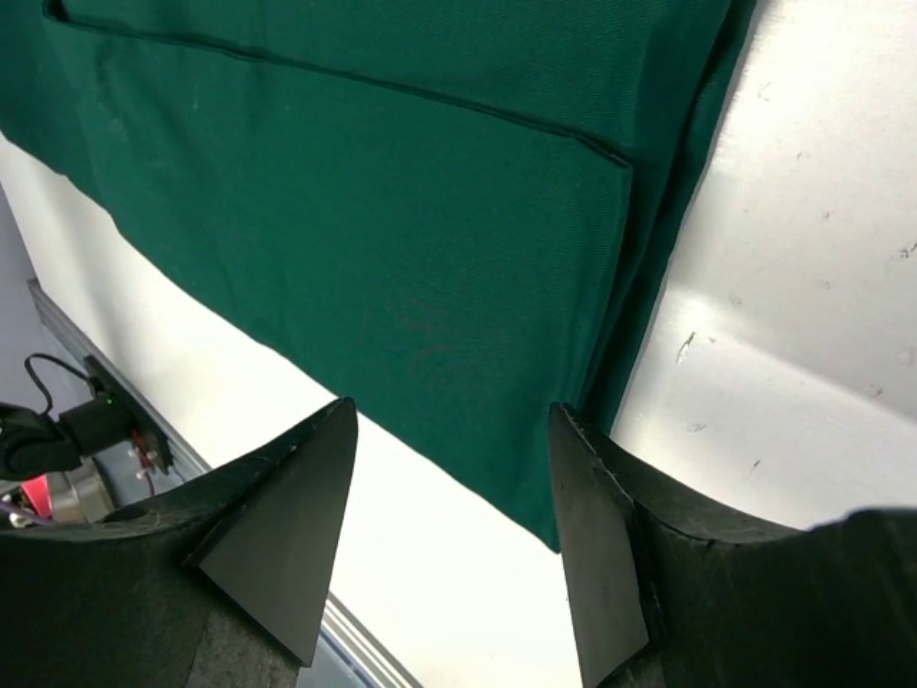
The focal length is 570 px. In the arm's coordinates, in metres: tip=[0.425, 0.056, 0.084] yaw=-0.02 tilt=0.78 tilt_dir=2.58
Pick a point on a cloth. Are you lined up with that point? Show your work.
Cloth: pixel (431, 197)
Going straight down, the gripper lands at: (574, 327)
Error right in the image ≈ -0.066 m
Error up in the image ≈ 0.033 m
Image right, in the arm's axes = (cos(yaw), sin(yaw)) = (cos(-0.02), sin(-0.02)) = (1.000, -0.020)
Image up, in the arm's axes = (-sin(yaw), cos(yaw)) = (0.020, 1.000)
Move = error right × image right + error up × image up = -0.066 × (1.000, -0.020) + 0.033 × (0.020, 1.000) = (-0.065, 0.034) m
Target = tip + move = (0.425, 0.056) + (-0.065, 0.034) = (0.360, 0.090) m
Length of the move = √((-0.065)² + 0.034²) = 0.073 m
Lined up (within 0.02 m)? 0.073 ≥ 0.02, so no
